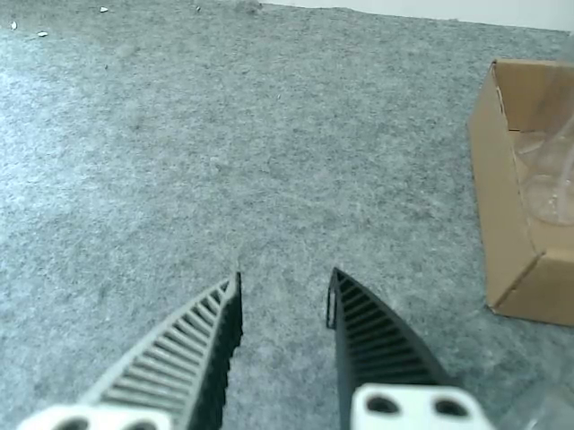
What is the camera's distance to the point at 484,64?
36.3 centimetres

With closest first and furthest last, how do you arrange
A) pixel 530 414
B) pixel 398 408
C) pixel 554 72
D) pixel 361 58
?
pixel 398 408 < pixel 530 414 < pixel 554 72 < pixel 361 58

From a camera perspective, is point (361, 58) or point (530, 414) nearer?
point (530, 414)

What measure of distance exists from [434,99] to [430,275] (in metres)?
0.17

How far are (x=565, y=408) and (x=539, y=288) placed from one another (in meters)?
0.06

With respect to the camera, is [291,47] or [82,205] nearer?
[82,205]

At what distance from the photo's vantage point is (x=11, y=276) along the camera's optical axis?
0.25 metres

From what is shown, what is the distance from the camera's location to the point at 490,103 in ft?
0.90

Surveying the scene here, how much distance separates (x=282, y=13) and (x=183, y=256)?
11.99 inches

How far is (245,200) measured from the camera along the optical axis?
0.28 metres

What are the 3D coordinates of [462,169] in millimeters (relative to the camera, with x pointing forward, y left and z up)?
(286, -124, 35)

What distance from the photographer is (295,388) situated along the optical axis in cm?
20.2

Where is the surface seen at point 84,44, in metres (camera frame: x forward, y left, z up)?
(0.404, 0.201, 0.174)

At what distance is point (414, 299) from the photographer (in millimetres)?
227

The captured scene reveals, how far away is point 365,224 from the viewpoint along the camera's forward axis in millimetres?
260

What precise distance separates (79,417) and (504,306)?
0.21 m

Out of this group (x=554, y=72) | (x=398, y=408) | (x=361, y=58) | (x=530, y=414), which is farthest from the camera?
(x=361, y=58)

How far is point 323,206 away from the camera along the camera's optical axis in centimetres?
26.9

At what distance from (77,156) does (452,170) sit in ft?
0.91

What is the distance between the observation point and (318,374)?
0.673 ft

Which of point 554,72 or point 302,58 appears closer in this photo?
point 554,72

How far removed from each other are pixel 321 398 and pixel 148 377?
13.4cm

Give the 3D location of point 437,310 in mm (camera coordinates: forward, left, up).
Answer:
(223, -83, -51)
